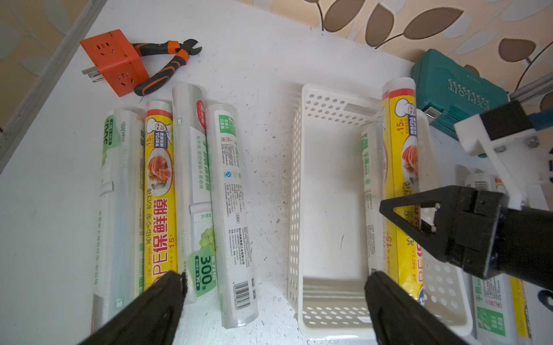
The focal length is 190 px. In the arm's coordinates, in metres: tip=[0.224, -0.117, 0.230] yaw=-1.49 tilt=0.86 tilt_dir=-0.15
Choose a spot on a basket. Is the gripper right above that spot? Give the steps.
Basket: pixel (327, 264)
Spot straight below the gripper: (242, 260)
Error right in the image: about 0.147 m
Error up in the image: about -0.010 m
Image right, in the arm's axes = (cos(yaw), sin(yaw)) = (cos(-1.49), sin(-1.49)) = (0.081, -0.997)
Image up, in the arm's axes = (-sin(yaw), cos(yaw)) = (0.997, 0.081)
Move = error right * image right + error up * image up = 0.147 * (0.081, -0.997) + (-0.010) * (0.997, 0.081) = (0.002, -0.147) m
Target = tip + move = (0.224, -0.117) + (0.002, -0.147) = (0.226, -0.264) m
Distance to move = sqrt(0.002^2 + (-0.147)^2) = 0.147 m
Lined up (within 0.02 m)? 0.147 >= 0.02, so no
